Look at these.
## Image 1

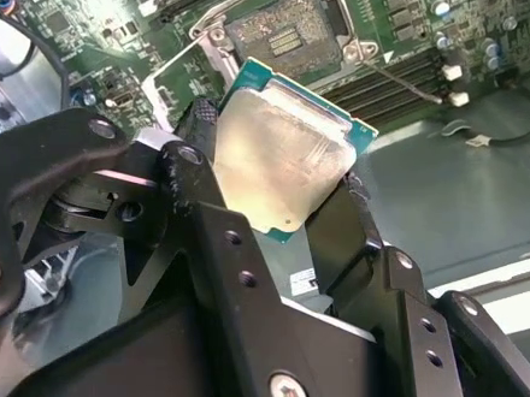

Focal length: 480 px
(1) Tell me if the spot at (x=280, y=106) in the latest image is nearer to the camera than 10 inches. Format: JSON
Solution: {"answer": true}
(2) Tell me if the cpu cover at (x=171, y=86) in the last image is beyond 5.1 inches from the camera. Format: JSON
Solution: {"answer": true}
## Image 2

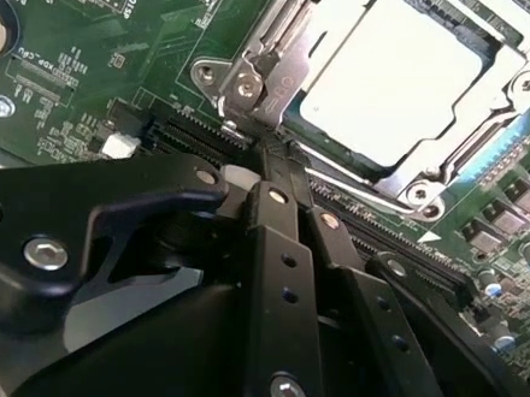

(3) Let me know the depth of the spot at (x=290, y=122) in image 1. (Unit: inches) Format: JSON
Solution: {"answer_in": 5.3}
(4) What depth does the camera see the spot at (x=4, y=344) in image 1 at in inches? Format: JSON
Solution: {"answer_in": 2.4}
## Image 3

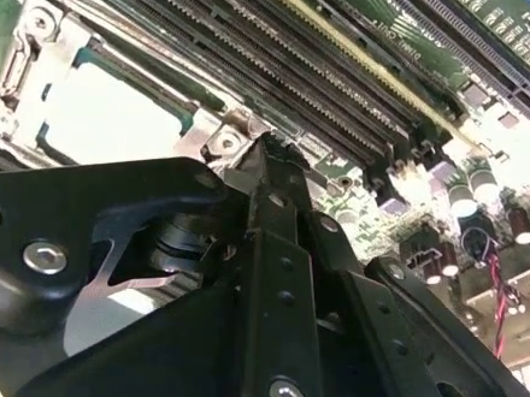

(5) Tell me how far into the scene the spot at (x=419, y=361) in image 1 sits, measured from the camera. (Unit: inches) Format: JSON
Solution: {"answer_in": 3.3}
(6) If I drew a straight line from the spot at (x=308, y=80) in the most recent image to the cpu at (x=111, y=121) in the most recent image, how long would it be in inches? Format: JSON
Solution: {"answer_in": 2.7}
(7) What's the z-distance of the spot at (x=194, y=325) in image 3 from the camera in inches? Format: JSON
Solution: {"answer_in": 3.0}
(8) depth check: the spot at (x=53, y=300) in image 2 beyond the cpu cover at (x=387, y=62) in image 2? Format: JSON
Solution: {"answer": false}
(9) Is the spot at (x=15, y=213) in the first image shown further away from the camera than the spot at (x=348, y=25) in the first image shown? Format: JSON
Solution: {"answer": false}
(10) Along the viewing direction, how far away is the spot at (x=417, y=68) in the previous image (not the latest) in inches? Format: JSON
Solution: {"answer_in": 5.5}
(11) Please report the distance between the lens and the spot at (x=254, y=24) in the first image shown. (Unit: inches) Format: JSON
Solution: {"answer_in": 11.3}
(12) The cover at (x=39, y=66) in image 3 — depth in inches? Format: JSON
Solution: {"answer_in": 5.9}
